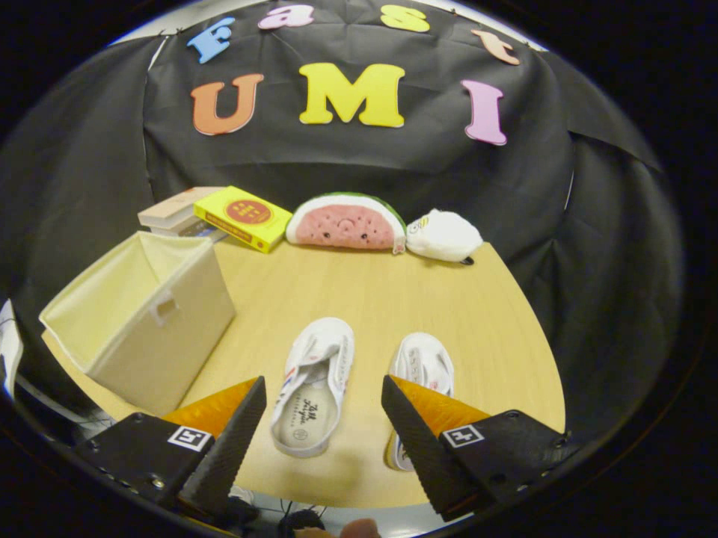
Measured point to point, the cream fabric storage box at 143,321 and the watermelon-slice plush at 346,222 are 47.4 cm apart.
A string stretched from the yellow book at 242,217 to the white plush at 443,236 would measure 51.1 cm.
Measured from the camera, the spot at 391,112 is 62.9 cm away.
Looking through the camera, the watermelon-slice plush at 346,222 is about 55.6 cm away.
The z-distance from the camera to the yellow book at 242,217 is 56.8 cm.
The white plush at 443,236 lies at roughly 54.7 cm from the camera.
